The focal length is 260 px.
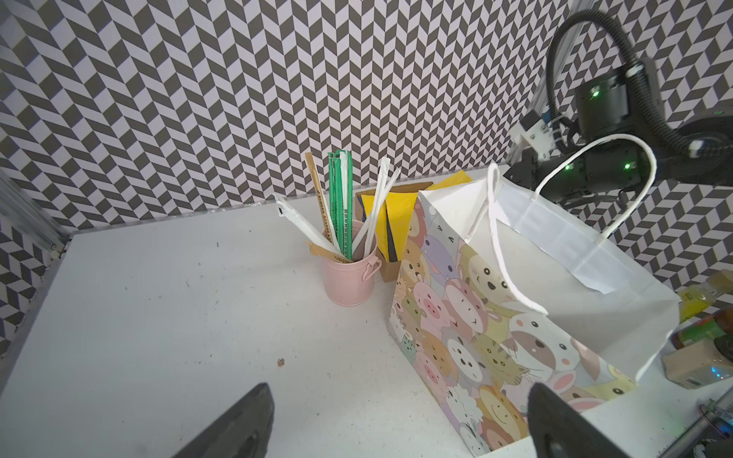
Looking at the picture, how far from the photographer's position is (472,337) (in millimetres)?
252

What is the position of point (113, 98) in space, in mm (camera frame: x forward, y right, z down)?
(419, -460, -234)

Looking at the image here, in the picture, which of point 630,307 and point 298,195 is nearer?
point 630,307

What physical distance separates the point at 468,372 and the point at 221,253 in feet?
1.612

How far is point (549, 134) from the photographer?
0.361m

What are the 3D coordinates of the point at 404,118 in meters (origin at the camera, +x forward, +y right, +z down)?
(0.646, 0.030, -0.314)

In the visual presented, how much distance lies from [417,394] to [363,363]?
9.3 cm

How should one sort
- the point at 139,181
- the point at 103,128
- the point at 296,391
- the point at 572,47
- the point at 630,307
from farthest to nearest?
the point at 572,47 > the point at 139,181 > the point at 103,128 > the point at 296,391 > the point at 630,307

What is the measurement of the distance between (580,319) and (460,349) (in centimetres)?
13.7

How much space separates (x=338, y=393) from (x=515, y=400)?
24.6cm

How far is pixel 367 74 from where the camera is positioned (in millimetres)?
546

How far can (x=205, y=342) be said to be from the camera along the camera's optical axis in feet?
1.300

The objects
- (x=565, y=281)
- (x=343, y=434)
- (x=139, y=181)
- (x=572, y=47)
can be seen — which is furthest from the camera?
(x=572, y=47)

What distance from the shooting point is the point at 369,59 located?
528 millimetres

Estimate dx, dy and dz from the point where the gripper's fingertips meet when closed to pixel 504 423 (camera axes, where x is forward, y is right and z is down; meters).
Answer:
(0.168, 0.113, 0.115)

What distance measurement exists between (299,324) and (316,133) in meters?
0.399

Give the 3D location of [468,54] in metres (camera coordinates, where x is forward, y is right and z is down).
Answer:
(0.611, 0.180, -0.443)

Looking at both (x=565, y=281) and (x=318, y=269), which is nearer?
(x=565, y=281)

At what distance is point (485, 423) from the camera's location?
11.44 inches

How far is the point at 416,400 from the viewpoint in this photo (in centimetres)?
37.9

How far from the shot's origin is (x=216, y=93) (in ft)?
1.528

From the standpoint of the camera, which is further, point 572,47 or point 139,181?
point 572,47

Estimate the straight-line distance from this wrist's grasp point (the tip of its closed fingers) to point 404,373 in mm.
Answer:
335

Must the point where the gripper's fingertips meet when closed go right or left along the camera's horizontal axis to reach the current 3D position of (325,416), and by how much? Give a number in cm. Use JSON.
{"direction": "left", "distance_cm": 9.5}

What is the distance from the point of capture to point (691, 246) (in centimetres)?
58.3

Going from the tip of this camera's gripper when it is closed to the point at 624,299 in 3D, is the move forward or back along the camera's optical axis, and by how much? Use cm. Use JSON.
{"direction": "forward", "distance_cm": 14.9}

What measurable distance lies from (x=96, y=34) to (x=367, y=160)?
47.8 cm
